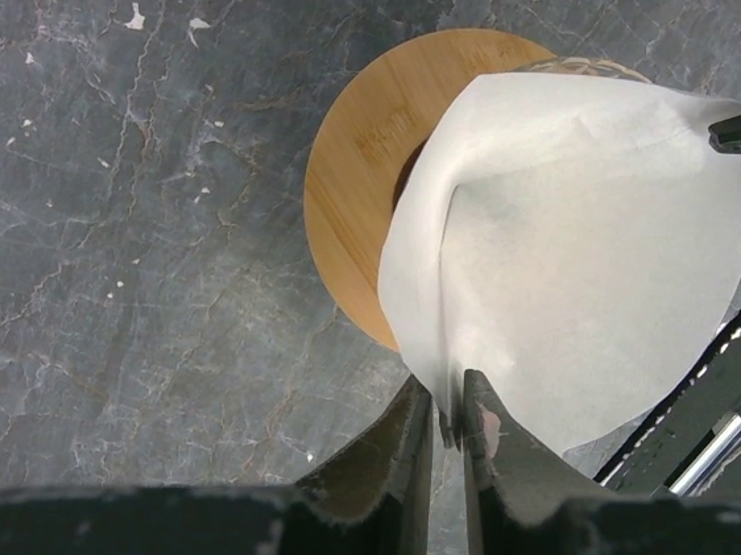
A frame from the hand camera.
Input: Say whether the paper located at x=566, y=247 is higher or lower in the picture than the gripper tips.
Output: higher
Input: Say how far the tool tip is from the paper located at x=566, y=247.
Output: 4.7 cm
